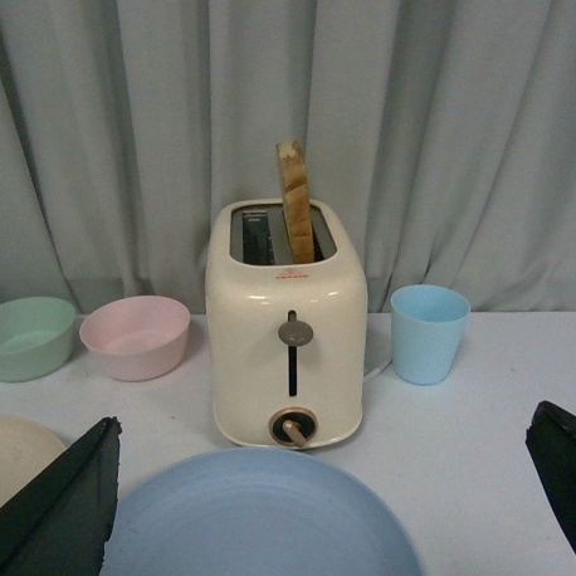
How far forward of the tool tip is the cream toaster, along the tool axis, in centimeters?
Roughly 23.0 centimeters.
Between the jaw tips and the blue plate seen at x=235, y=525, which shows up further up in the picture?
The jaw tips.
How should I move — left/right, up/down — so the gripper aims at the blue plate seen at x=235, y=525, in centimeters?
2.9 centimeters to the left; 25.2 centimeters down.
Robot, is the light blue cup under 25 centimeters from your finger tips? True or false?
False.
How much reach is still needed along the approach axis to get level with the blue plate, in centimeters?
Roughly 16.1 centimeters.
